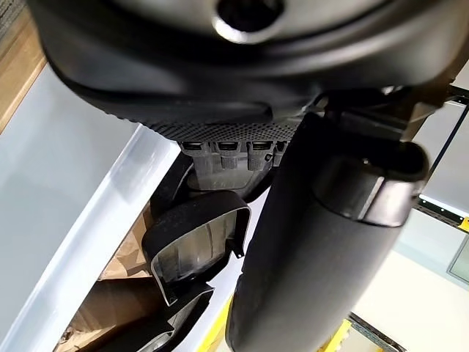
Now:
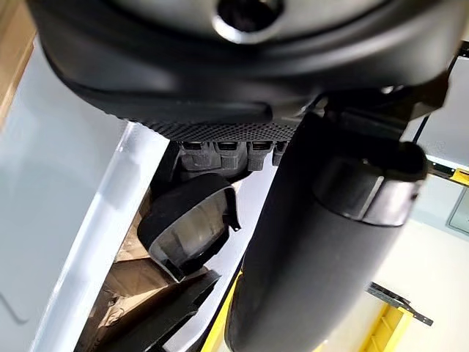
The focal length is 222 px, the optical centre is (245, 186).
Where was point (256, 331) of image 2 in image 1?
on the gripper
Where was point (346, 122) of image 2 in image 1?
on the gripper
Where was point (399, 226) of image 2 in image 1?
on the gripper
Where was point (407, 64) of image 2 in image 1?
on the gripper
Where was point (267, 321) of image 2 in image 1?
on the gripper
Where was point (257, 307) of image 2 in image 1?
on the gripper
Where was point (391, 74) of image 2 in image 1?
on the gripper
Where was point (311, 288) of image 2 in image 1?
on the gripper
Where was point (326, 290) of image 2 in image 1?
on the gripper
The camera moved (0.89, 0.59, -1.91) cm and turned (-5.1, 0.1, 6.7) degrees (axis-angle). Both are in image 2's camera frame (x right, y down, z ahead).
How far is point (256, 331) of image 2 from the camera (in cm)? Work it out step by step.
In image 1: it moves with the camera, so can't triangulate
Estimated depth: about 7.7 cm
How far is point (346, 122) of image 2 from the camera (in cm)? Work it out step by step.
In image 1: it moves with the camera, so can't triangulate
Estimated depth: about 5.1 cm
